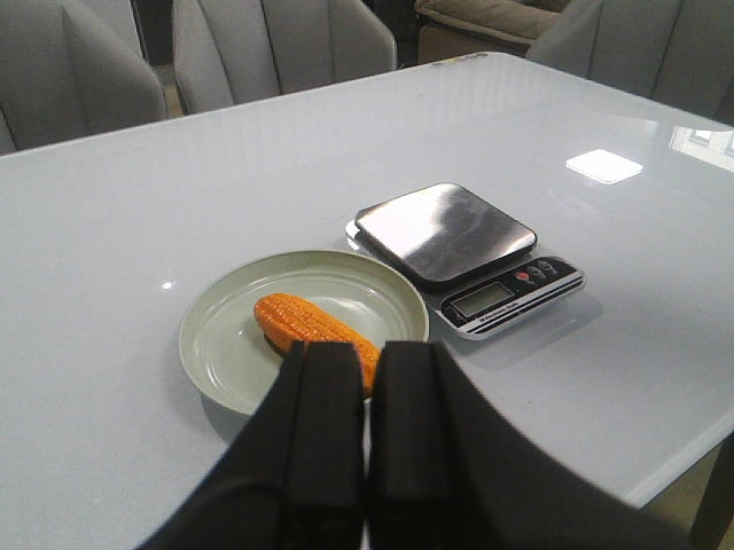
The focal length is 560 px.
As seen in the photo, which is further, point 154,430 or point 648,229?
point 648,229

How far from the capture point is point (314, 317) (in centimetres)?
43.2

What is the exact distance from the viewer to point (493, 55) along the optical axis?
3.782ft

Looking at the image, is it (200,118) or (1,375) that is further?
(200,118)

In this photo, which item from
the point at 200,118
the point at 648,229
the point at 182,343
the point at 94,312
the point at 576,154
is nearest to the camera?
the point at 182,343

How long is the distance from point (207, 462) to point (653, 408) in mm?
321

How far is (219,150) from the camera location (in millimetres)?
790

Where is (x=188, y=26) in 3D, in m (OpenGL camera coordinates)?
(-0.348, 0.432, -1.099)

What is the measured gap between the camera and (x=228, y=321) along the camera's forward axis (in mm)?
478

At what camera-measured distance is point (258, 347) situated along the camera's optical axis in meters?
0.46

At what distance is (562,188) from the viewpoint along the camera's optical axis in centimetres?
69.2

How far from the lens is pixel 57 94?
1023 mm

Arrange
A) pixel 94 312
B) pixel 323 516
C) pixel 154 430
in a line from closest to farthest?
pixel 323 516 → pixel 154 430 → pixel 94 312

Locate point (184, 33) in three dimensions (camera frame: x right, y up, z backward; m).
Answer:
(-0.354, 0.416, -1.091)

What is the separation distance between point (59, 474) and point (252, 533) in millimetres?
387

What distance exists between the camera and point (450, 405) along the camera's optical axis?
0.09m

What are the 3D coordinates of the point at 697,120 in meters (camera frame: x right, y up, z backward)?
(0.503, 0.196, -0.864)

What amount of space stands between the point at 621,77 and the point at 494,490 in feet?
3.95

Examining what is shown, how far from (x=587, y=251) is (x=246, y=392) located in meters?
0.37

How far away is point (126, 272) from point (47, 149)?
0.36m

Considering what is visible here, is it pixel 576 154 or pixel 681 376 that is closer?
pixel 681 376

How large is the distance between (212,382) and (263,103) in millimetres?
622

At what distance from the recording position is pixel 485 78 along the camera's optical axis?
103.7cm
